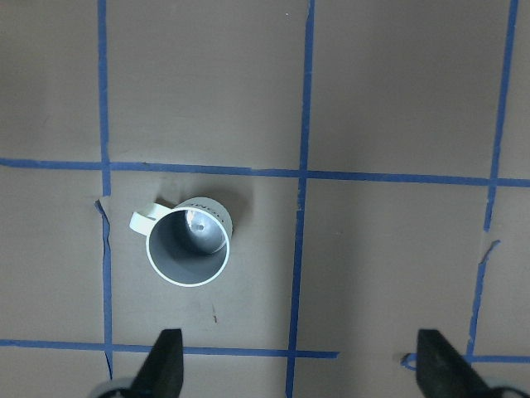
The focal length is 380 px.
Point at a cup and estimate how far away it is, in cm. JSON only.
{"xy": [188, 235], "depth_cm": 48.4}
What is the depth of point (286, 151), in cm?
47.1
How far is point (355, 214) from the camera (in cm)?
48.4
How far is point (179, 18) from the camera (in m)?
0.445
